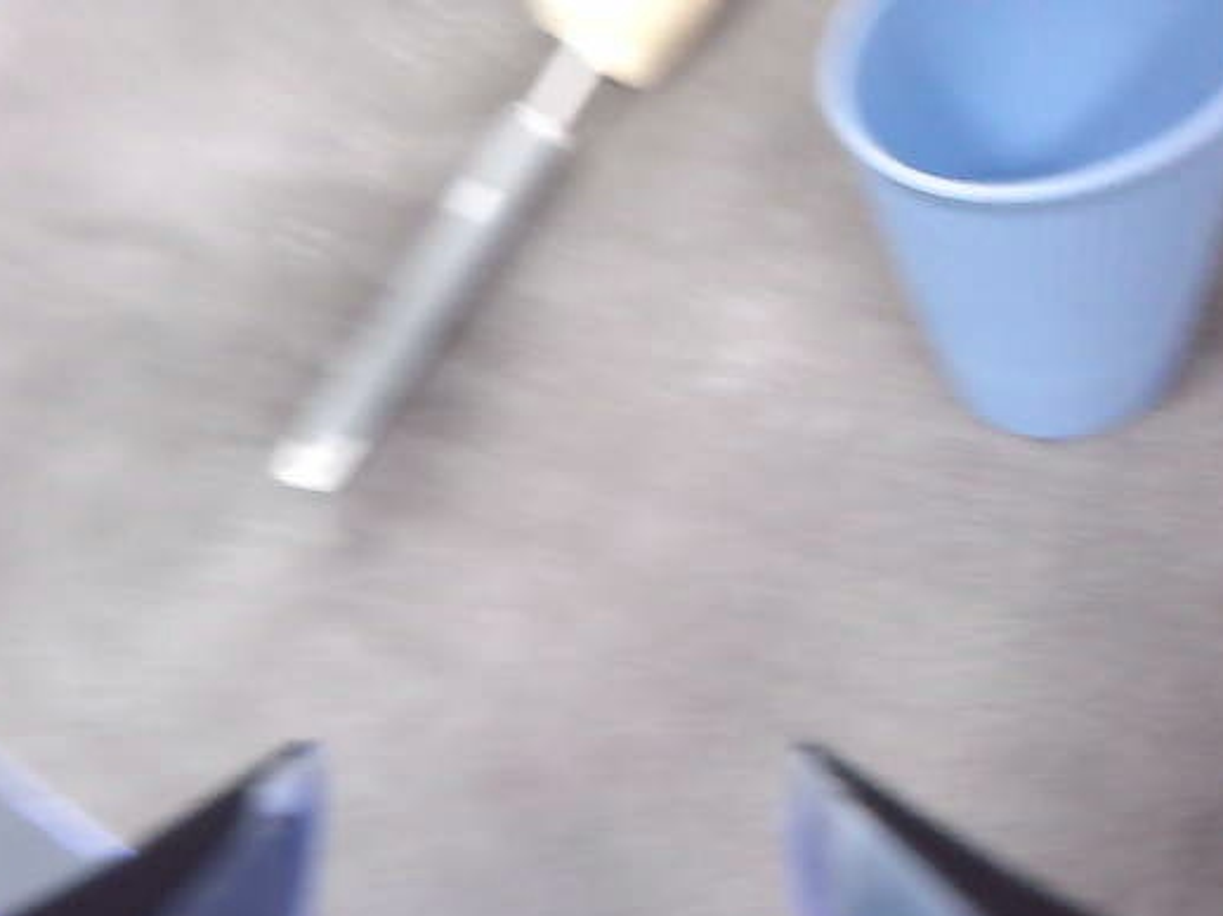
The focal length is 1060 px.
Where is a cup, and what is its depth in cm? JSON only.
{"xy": [1049, 147], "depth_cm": 27.0}
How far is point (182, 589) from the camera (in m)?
0.39
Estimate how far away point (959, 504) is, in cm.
28.7
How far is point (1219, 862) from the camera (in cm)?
23.0
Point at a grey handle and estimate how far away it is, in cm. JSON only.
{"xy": [378, 367], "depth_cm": 39.0}
